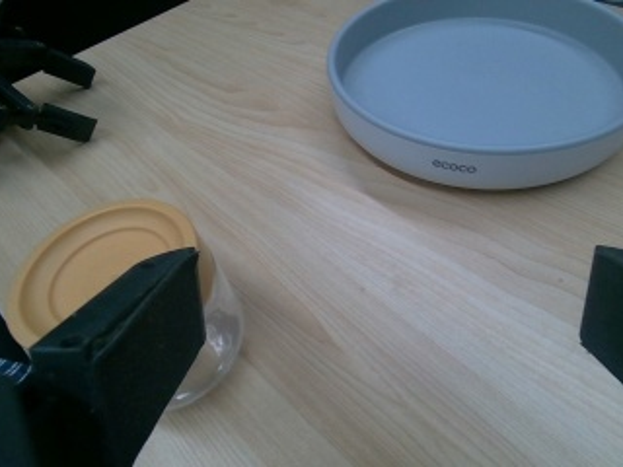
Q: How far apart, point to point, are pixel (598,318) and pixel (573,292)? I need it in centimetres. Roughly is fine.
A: 18 cm or so.
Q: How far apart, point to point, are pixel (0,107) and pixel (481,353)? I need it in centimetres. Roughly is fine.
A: 37 cm or so.
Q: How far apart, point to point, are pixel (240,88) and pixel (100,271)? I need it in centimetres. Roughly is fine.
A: 28 cm or so.
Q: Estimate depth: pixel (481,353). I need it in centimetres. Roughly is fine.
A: Roughly 22 cm from the viewpoint.
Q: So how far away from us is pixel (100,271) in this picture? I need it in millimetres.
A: I'd estimate 191 mm.
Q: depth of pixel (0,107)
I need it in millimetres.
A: Approximately 333 mm.
